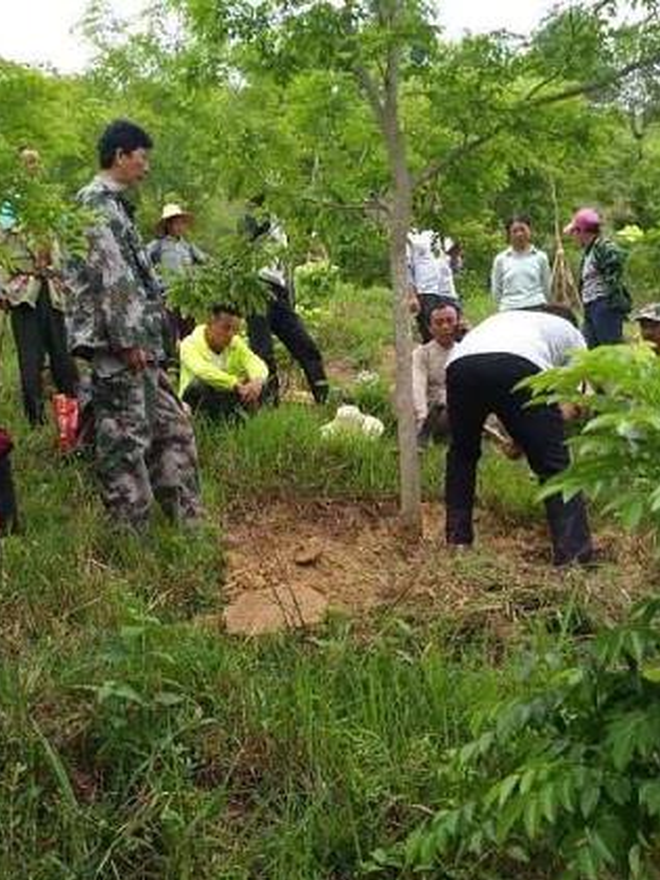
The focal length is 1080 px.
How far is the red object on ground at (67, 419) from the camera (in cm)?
638.7
